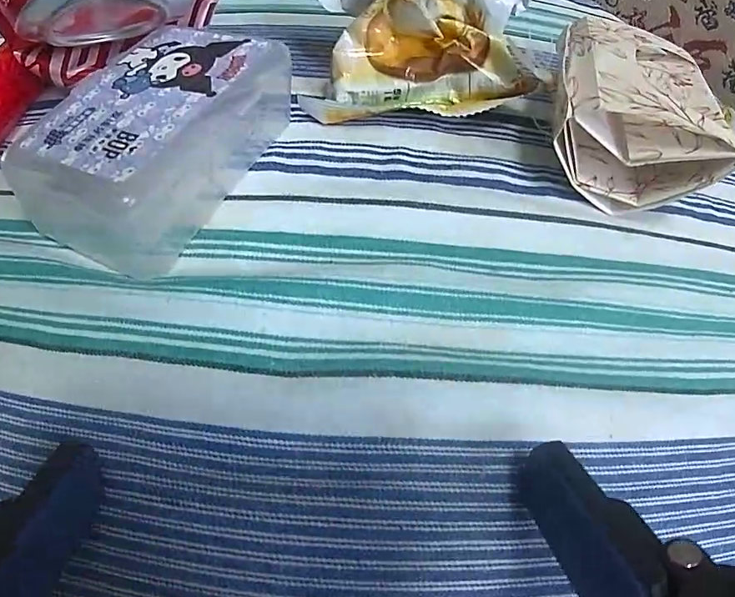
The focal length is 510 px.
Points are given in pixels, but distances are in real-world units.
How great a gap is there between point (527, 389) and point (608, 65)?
0.12 m

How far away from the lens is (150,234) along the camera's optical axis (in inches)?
4.92

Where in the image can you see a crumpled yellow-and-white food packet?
(429, 51)

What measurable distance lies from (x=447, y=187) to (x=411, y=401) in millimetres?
76

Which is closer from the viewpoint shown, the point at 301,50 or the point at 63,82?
the point at 63,82

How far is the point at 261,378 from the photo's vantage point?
0.396 feet

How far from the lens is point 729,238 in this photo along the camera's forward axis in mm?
169

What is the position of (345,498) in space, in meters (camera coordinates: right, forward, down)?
(-0.004, 0.106, 0.044)

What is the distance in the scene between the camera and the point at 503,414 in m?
0.12

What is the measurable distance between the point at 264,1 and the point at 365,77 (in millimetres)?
121

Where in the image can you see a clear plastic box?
(153, 134)

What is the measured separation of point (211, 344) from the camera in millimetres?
124

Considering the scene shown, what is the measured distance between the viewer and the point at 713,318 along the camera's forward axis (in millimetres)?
145

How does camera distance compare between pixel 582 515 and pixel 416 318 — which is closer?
pixel 582 515

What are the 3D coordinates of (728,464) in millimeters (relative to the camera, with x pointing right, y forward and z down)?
(106, 116, 48)

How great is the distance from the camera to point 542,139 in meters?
0.19

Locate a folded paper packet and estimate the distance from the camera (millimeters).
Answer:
(637, 126), 142 millimeters

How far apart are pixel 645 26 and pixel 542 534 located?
578 millimetres

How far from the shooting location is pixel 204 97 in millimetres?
133

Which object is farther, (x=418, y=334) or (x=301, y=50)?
(x=301, y=50)
